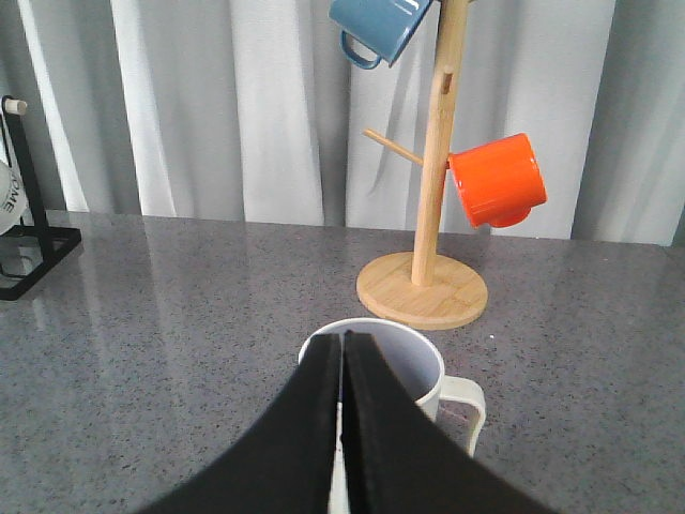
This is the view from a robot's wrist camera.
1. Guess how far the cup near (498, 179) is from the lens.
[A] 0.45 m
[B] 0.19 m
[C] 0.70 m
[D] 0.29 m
[A]
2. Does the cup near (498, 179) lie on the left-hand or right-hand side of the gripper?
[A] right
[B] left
[A]
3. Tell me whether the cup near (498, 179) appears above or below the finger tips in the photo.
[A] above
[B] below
[A]
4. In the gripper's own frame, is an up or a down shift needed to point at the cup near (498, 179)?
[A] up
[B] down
[B]
